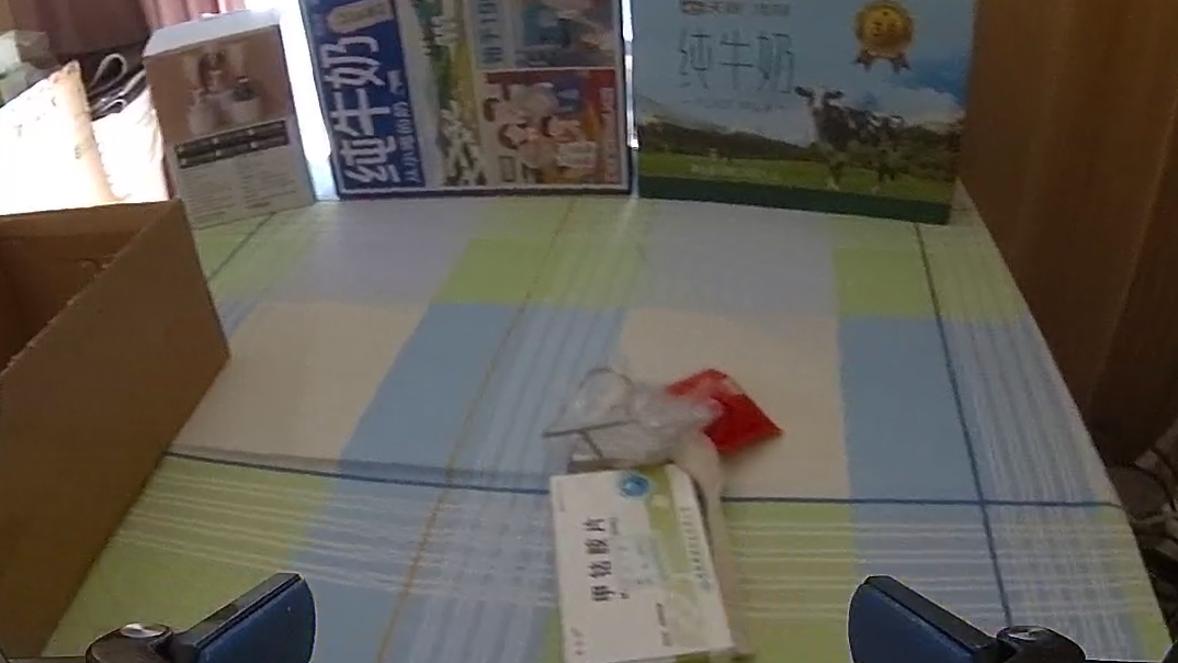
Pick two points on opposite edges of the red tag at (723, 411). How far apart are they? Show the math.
Real span ≈ 5.6 cm
Edge pixels: (692, 374), (754, 447)
Span in pixels = √((754 - 692)² + (447 - 374)²) = 96 px
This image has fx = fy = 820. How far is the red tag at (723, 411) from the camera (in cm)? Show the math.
Distance = focal length · real span / span in pixels = 820 · 5.6 / 96 = 47.8 cm
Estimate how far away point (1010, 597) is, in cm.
35.7
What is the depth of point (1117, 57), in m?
0.642
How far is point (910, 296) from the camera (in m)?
0.560
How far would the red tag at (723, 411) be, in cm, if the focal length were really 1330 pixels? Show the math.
Distance = focal length · real span / span in pixels = 1330 · 5.6 / 96 = 77.6 cm
